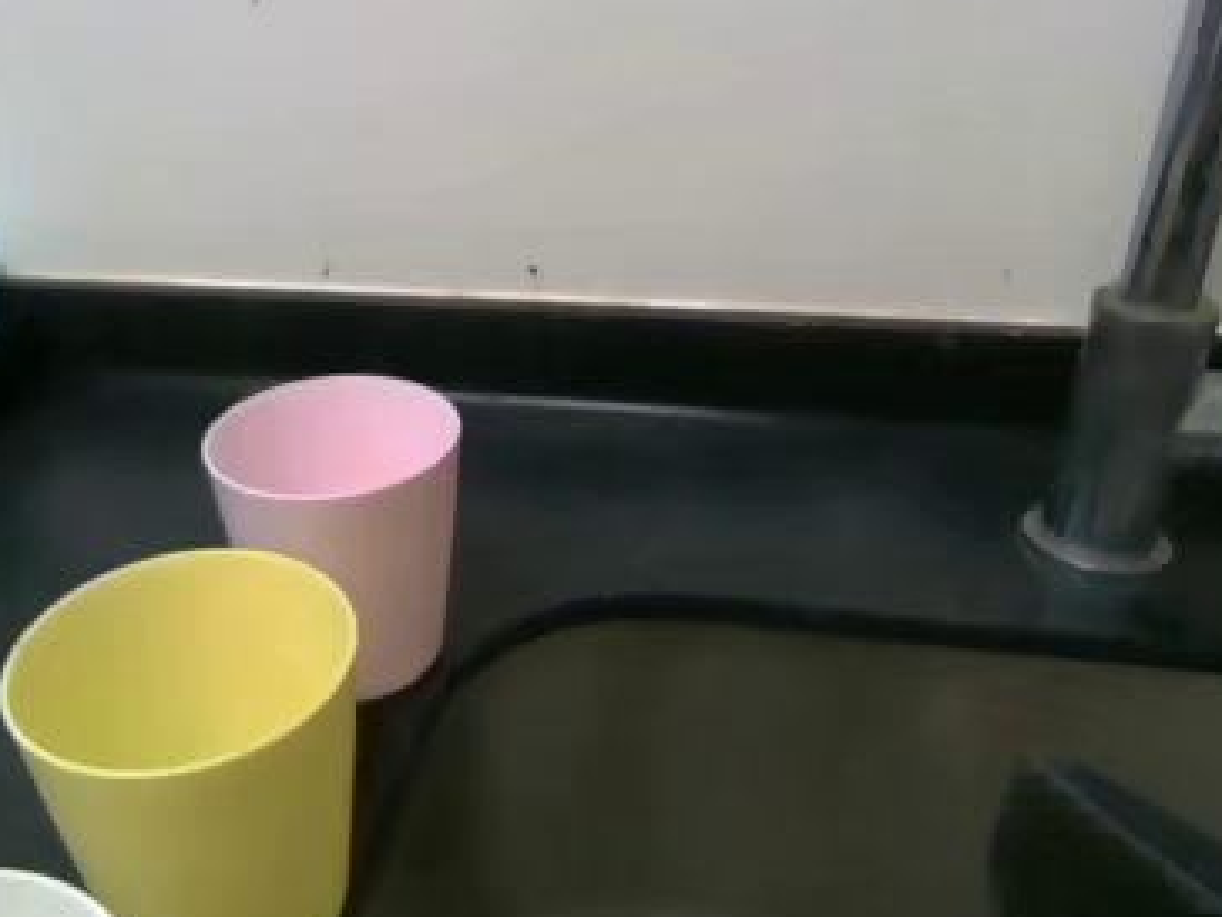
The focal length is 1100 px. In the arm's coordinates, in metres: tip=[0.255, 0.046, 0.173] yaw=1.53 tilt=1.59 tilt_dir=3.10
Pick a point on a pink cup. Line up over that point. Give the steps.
Pink cup: pixel (334, 451)
Spot straight below the gripper: below the picture
Error right in the picture ≈ -0.053 m
Error up in the picture ≈ 0.239 m
Picture right, in the arm's axes = (cos(yaw), sin(yaw)) = (cos(1.53), sin(1.53)) = (0.041, 0.999)
Picture up, in the arm's axes = (-sin(yaw), cos(yaw)) = (-0.999, 0.041)
Move = error right · picture right + error up · picture up = -0.053 · (0.041, 0.999) + 0.239 · (-0.999, 0.041) = (-0.241, -0.043) m
Goal = tip + move = (0.255, 0.046) + (-0.241, -0.043) = (0.014, 0.003) m
Distance to move = √((-0.241)² + (-0.043)²) = 0.245 m
Lined up already (within 0.02 m)? 0.245 ≥ 0.02, so no
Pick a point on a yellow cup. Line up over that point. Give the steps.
Yellow cup: pixel (176, 676)
Spot straight below the gripper: below the picture
Error right in the picture ≈ -0.082 m
Error up in the picture ≈ 0.143 m
Picture right, in the arm's axes = (cos(yaw), sin(yaw)) = (cos(1.53), sin(1.53)) = (0.041, 0.999)
Picture up, in the arm's axes = (-sin(yaw), cos(yaw)) = (-0.999, 0.041)
Move = error right · picture right + error up · picture up = -0.082 · (0.041, 0.999) + 0.143 · (-0.999, 0.041) = (-0.146, -0.076) m
Goal = tip + move = (0.255, 0.046) + (-0.146, -0.076) = (0.109, -0.030) m
Distance to move = √((-0.146)² + (-0.076)²) = 0.165 m
Lined up already (within 0.02 m)? 0.165 ≥ 0.02, so no
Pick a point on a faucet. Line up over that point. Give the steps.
Faucet: pixel (1159, 411)
Spot straight below the gripper: below the picture
Error right in the picture ≈ 0.215 m
Error up in the picture ≈ 0.248 m
Picture right, in the arm's axes = (cos(yaw), sin(yaw)) = (cos(1.53), sin(1.53)) = (0.041, 0.999)
Picture up, in the arm's axes = (-sin(yaw), cos(yaw)) = (-0.999, 0.041)
Move = error right · picture right + error up · picture up = 0.215 · (0.041, 0.999) + 0.248 · (-0.999, 0.041) = (-0.239, 0.225) m
Goal = tip + move = (0.255, 0.046) + (-0.239, 0.225) = (0.016, 0.271) m
Distance to move = √((-0.239)² + 0.225²) = 0.328 m
Lined up already (within 0.02 m)? 0.328 ≥ 0.02, so no
